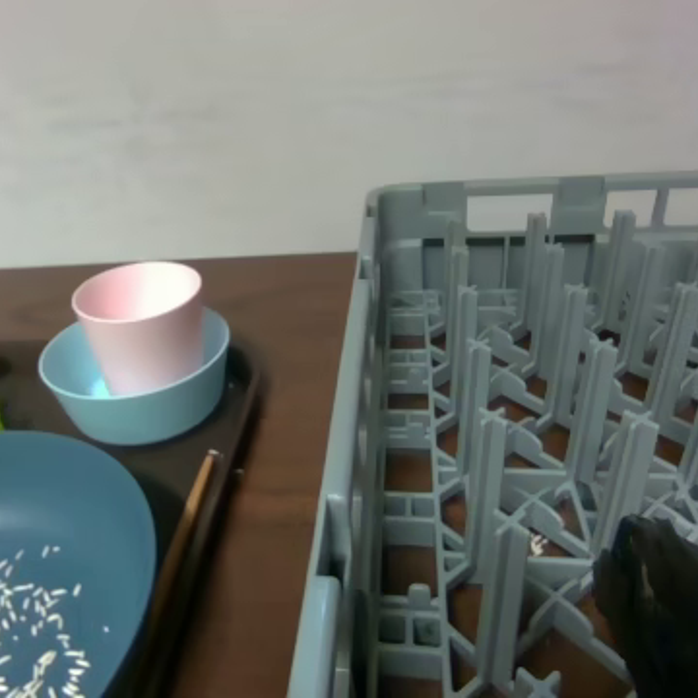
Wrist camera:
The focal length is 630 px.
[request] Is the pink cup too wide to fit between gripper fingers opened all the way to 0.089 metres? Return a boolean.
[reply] False
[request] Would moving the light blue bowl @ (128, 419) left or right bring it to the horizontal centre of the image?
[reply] Right.
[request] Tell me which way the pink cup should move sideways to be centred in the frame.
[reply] Right.
